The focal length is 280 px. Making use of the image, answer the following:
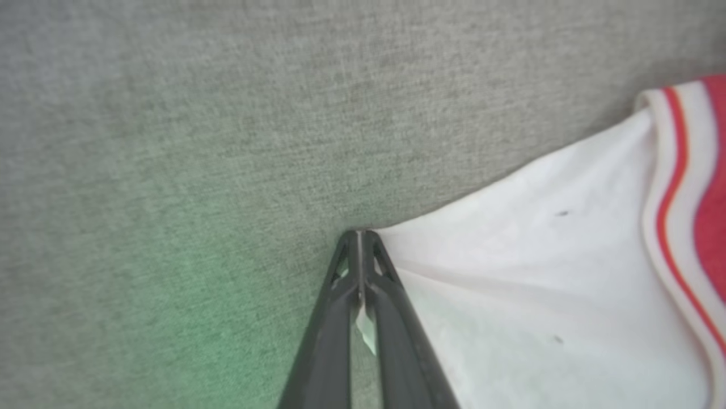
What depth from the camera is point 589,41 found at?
0.269 ft

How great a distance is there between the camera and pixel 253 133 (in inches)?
2.94

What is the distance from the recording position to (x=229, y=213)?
7.9cm

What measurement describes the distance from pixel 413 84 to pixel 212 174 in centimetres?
6.0

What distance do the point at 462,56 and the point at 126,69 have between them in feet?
0.29

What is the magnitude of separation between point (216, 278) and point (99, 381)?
0.06 metres

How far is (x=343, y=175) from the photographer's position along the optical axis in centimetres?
8.0

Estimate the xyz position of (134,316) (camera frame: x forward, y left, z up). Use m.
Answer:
(0.082, 0.070, -0.037)

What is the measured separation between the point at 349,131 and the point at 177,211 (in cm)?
5.3

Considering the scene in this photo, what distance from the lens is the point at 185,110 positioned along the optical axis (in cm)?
7.1

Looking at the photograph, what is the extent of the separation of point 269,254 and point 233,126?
0.04 metres

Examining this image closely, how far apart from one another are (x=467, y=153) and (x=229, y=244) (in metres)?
0.08

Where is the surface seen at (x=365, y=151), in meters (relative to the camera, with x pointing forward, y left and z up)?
(0.079, -0.001, 0.013)

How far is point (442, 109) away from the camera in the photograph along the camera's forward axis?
0.08 m

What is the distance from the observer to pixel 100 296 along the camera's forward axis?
79mm

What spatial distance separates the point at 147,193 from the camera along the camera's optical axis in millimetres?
75

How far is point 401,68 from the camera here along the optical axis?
7.6cm

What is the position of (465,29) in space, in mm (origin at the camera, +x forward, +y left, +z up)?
(76, -29, 46)
